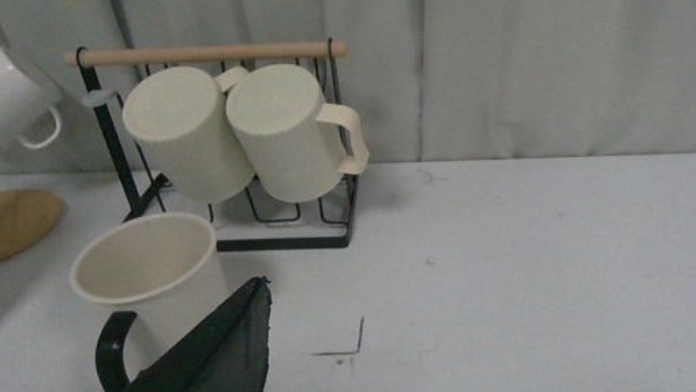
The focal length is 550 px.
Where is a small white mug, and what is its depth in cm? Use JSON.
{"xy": [174, 116], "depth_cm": 41.0}
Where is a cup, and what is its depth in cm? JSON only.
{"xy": [22, 93], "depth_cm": 47.3}
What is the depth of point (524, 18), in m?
0.523
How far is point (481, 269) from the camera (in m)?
0.480
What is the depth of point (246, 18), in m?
0.510
